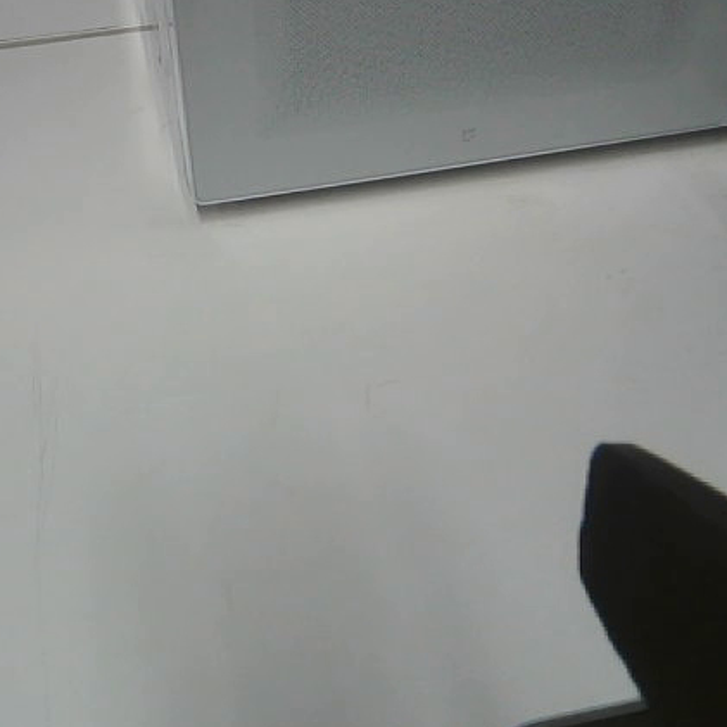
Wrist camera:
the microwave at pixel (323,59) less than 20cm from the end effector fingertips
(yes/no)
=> No.
